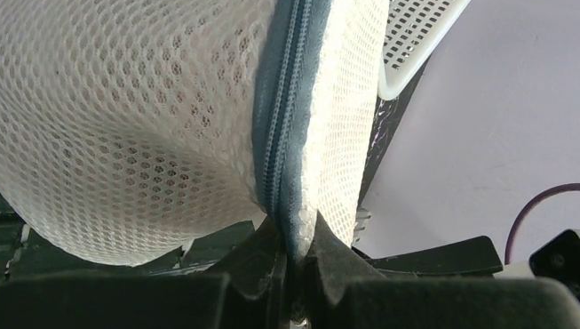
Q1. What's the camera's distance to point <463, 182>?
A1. approx. 29 in

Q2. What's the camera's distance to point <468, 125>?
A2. approx. 29 in

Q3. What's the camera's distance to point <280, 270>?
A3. approx. 3 in

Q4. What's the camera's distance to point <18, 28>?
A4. approx. 5 in

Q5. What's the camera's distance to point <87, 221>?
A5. approx. 6 in

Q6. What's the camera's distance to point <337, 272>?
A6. approx. 3 in

